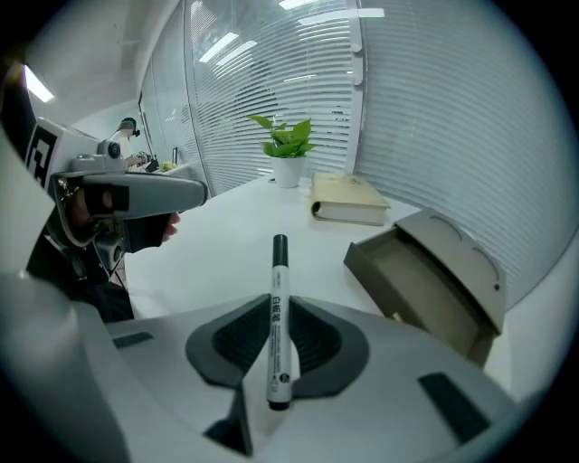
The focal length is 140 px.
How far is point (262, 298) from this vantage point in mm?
105

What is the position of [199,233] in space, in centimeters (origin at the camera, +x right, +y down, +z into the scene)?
(-18.5, 0.7, 26.1)

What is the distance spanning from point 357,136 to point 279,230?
36.6cm

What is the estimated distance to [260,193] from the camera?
1.312ft

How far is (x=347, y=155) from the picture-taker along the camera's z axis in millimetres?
384

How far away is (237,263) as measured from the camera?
20.1 centimetres

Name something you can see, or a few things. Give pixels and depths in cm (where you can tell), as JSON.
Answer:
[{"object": "box", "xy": [433, 279]}, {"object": "white marker", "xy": [279, 326], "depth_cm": 10.0}, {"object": "white table", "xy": [231, 245], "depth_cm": 23.2}]

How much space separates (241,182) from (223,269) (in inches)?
28.14

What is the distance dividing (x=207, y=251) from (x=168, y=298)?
0.326 feet

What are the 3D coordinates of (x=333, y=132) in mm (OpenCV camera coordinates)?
(152, -321, 379)

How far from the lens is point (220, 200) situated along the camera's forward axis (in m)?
0.381

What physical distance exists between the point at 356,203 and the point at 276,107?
0.491 meters

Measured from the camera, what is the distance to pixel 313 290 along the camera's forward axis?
16.4cm

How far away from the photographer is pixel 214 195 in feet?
3.558

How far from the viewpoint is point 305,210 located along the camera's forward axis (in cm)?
31.6

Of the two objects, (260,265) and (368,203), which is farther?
(368,203)

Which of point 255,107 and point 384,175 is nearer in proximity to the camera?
point 384,175

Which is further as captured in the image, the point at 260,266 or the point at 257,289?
the point at 260,266
